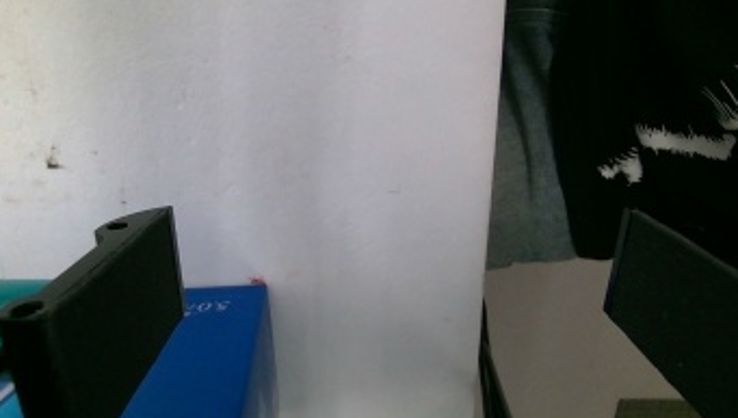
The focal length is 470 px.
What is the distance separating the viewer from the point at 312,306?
0.307 m

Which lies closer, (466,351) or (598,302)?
(466,351)

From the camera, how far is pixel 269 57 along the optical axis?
10.37 inches

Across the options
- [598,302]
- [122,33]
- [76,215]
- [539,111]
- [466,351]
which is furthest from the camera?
[598,302]

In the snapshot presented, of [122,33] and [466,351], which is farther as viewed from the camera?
[466,351]

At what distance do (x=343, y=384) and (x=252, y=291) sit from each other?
0.322ft

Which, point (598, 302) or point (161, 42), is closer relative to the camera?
point (161, 42)

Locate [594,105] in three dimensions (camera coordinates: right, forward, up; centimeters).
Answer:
(17.5, 37.2, 8.1)

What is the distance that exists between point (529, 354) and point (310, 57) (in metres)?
1.103

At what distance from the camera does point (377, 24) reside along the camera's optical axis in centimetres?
26.6

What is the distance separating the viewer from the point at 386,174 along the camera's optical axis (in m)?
0.290

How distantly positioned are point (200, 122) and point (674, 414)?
152.3 centimetres

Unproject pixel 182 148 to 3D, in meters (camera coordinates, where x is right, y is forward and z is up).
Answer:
(-0.108, 0.270, 0.035)

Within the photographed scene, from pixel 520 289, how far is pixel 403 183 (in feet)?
3.012

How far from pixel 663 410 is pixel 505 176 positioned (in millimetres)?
1259

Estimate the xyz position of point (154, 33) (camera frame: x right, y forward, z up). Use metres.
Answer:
(-0.117, 0.252, 0.095)

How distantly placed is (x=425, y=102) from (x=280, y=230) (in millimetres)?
117

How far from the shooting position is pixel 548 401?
122.9 centimetres

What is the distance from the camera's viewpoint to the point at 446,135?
0.288 metres

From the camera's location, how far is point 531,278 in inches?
44.04

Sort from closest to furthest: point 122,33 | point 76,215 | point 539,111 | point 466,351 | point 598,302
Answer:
point 122,33, point 76,215, point 466,351, point 539,111, point 598,302

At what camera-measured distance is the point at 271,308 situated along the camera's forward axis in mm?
303

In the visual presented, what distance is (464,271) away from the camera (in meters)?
0.314
